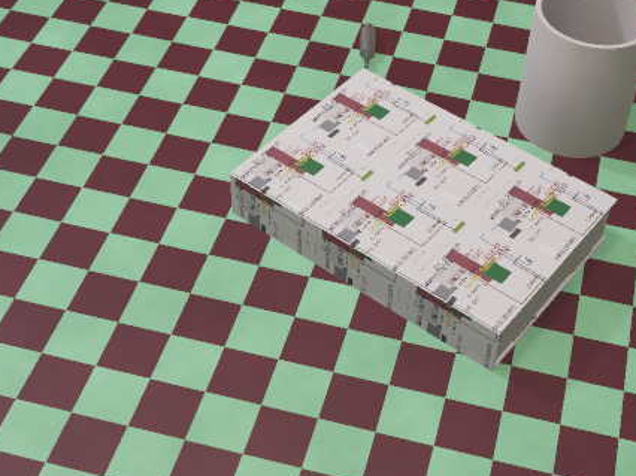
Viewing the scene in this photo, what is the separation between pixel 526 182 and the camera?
62.0 cm

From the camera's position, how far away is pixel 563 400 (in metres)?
0.559

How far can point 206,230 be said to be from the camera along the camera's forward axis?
635 millimetres

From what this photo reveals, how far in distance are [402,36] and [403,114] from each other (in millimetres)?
122

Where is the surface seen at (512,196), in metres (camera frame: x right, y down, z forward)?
(0.107, -0.023, 0.613)

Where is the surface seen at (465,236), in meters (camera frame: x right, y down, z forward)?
(0.078, -0.001, 0.592)

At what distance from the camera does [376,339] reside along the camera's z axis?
22.99 inches

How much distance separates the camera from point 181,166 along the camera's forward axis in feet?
2.198

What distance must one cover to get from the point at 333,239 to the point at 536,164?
12.8 cm

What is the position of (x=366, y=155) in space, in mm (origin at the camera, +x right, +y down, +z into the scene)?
(27, -46, 633)

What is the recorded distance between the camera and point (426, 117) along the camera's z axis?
657 mm

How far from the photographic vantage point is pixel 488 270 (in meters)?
0.575

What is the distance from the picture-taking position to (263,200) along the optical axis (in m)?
0.616

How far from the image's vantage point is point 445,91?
722 millimetres
